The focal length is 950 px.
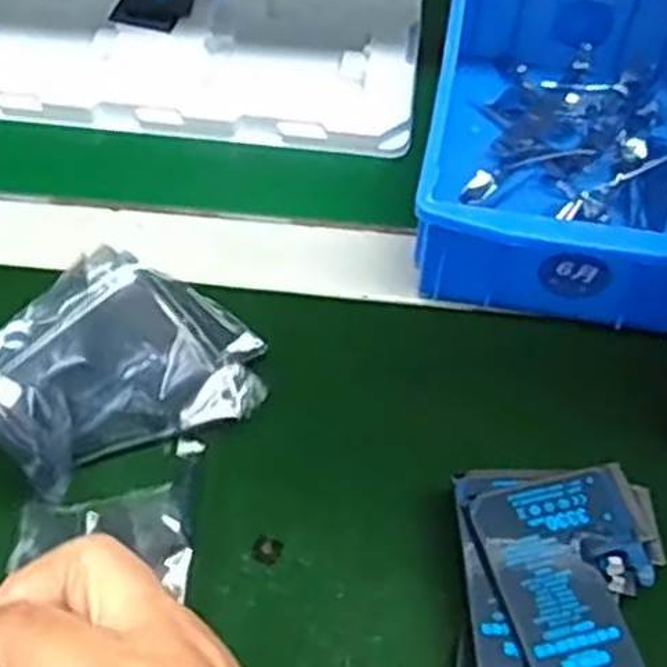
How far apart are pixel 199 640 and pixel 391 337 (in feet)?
0.659

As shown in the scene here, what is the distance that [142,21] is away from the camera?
1.721ft

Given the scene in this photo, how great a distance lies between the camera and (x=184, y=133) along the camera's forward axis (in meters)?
0.495

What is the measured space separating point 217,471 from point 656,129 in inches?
11.44

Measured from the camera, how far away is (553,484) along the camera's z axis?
13.43 inches

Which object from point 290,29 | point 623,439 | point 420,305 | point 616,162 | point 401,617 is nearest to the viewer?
point 401,617

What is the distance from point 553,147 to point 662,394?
0.482 feet

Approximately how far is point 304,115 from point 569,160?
137 millimetres

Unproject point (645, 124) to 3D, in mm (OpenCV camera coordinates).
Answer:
(161, -107, 494)

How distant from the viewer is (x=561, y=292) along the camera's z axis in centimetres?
40.9

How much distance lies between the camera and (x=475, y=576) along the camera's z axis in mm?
323

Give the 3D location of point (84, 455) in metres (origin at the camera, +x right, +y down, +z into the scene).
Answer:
(-0.098, 0.048, 0.368)

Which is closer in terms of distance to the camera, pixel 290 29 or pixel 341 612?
pixel 341 612

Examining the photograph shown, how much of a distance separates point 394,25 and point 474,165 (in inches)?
4.44

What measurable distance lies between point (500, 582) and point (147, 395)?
0.509 feet

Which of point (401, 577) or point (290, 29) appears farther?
point (290, 29)

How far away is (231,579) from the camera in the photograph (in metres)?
0.350

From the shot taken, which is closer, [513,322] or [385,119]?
[513,322]

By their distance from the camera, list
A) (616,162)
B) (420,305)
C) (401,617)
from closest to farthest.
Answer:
1. (401,617)
2. (420,305)
3. (616,162)

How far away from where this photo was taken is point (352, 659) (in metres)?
0.334

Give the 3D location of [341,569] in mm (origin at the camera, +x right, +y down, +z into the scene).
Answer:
(3, 89, 355)

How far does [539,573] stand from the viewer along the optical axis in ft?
1.051

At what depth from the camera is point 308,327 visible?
418 mm
